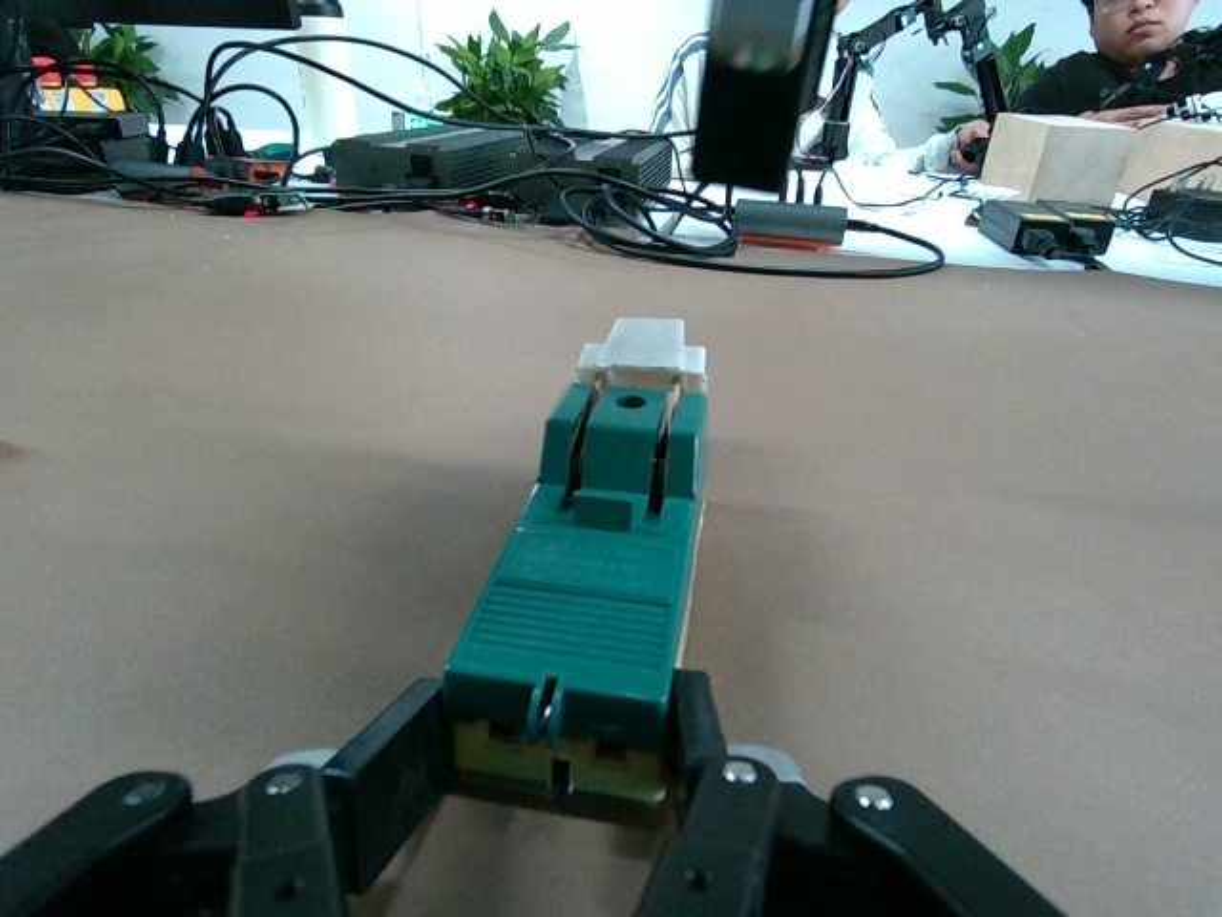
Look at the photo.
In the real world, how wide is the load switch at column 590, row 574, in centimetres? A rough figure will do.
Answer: 4 cm or so.
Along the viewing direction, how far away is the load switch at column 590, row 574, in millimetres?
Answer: About 163 mm.
